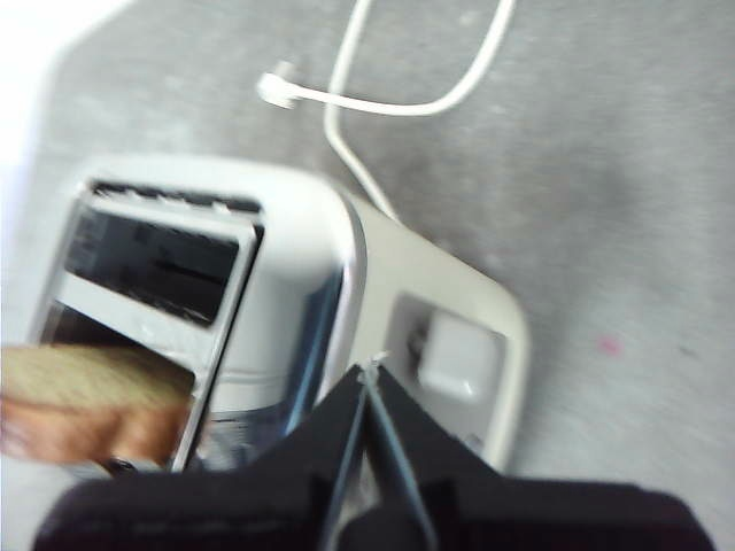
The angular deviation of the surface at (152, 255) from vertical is 63°.
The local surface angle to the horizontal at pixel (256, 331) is 3°.
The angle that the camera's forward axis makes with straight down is 40°.
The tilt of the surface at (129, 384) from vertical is 19°.
